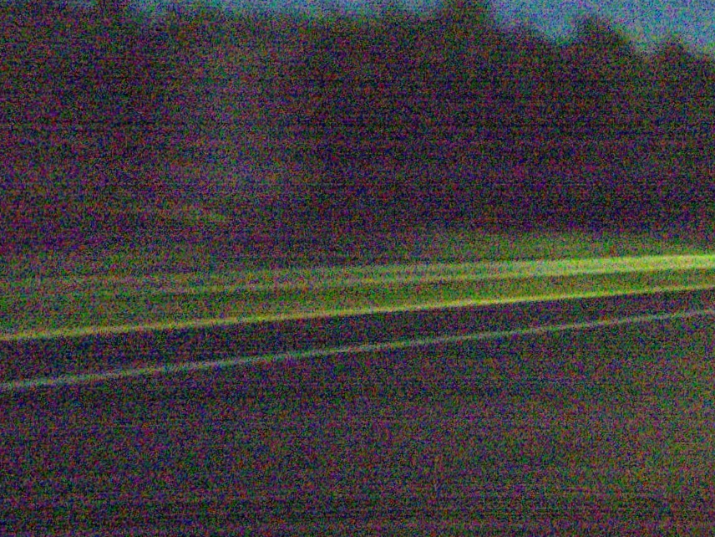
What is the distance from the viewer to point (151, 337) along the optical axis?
1099cm

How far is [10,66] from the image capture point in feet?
88.4

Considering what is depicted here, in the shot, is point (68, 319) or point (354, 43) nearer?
point (68, 319)

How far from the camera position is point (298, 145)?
26.5m

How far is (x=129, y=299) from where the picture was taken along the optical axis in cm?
1269

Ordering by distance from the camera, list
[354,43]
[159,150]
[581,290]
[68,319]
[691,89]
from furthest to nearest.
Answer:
1. [691,89]
2. [354,43]
3. [159,150]
4. [581,290]
5. [68,319]

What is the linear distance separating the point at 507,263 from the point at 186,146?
23.6 ft

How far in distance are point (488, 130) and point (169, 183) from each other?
16.8m

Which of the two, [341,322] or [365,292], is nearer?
[341,322]

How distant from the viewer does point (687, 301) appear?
14396 millimetres

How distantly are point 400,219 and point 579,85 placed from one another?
47.6 ft

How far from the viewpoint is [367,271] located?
1407 centimetres

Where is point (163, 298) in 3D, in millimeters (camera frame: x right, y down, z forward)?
(-2757, 396, 12977)

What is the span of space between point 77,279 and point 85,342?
1339mm

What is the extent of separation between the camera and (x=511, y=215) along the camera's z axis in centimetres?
2775

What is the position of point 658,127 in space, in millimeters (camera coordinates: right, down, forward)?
(12790, -5757, 33629)

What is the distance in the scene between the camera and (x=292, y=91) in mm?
30461

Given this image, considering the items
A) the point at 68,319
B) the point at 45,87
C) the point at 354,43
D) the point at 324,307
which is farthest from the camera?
the point at 354,43

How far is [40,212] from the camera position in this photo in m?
25.7

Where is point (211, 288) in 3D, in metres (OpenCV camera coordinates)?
(-2.05, 0.26, 12.76)

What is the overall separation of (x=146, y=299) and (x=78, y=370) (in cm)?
399

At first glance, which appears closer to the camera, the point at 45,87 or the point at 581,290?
the point at 581,290

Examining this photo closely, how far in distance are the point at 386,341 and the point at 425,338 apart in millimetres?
540
